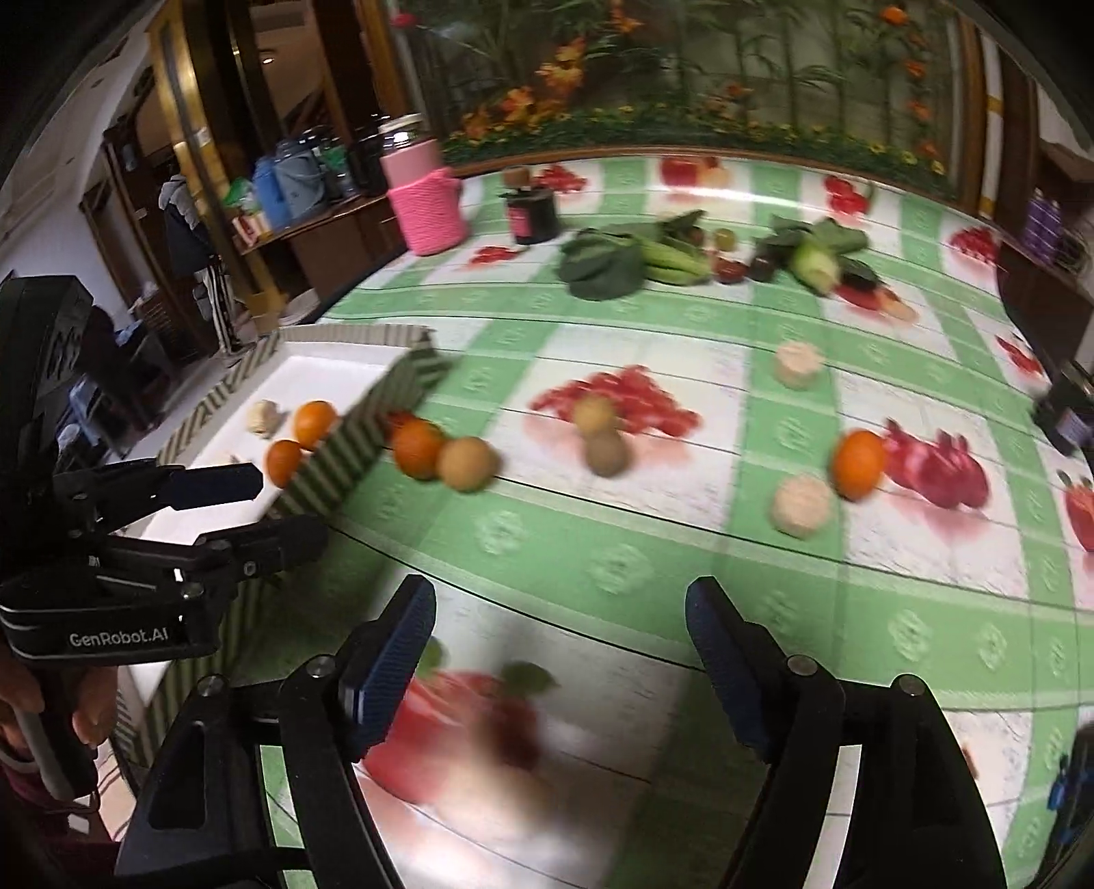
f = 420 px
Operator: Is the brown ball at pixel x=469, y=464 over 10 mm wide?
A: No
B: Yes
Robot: B
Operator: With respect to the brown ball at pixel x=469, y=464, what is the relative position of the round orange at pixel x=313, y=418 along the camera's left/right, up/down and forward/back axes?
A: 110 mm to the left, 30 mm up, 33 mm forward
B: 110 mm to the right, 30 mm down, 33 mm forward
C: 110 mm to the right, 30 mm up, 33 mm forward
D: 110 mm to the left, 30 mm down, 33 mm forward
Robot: A
